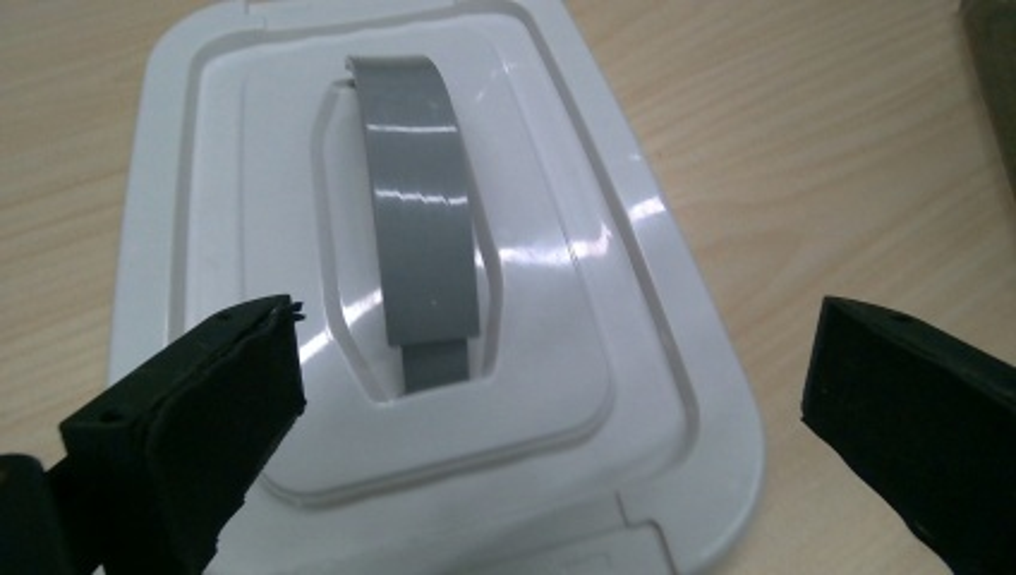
In reality, the grey handle is 25mm wide.
Along its longest axis, the grey handle measures 94mm.
Looking through the camera, the grey handle is about 131mm away.
The lid lies at roughly 177mm from the camera.
